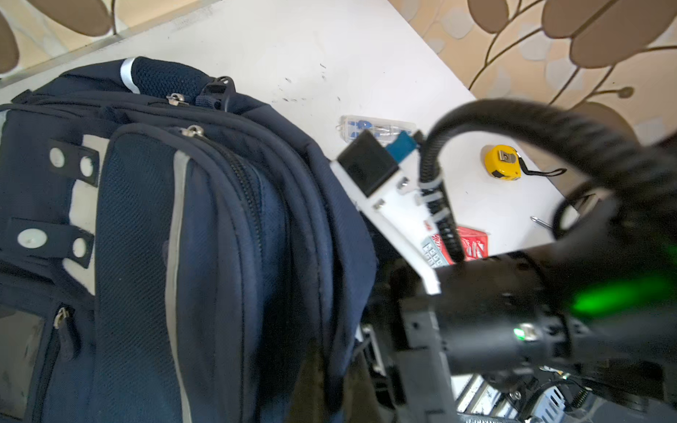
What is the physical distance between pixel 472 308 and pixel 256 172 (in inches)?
4.53

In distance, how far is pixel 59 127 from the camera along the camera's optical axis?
0.17 meters

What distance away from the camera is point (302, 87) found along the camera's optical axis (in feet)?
1.37

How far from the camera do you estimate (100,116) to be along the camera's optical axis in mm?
163

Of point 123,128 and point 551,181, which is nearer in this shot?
point 123,128

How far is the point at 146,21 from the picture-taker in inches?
16.00

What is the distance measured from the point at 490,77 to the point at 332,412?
63.4 cm

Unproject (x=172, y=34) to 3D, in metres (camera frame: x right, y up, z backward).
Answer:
(-0.274, 0.271, -0.399)

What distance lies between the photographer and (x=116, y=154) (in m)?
0.14

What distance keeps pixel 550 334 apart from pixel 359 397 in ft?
0.34

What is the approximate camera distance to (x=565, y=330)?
0.11 metres

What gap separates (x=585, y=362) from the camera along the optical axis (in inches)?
4.39

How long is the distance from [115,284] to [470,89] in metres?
0.67

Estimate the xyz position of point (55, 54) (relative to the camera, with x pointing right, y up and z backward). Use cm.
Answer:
(-42.5, 22.0, -36.2)

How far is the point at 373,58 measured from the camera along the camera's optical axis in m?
0.47

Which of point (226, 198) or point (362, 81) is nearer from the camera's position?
point (226, 198)

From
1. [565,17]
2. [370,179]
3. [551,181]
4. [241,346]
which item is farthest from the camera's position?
[551,181]
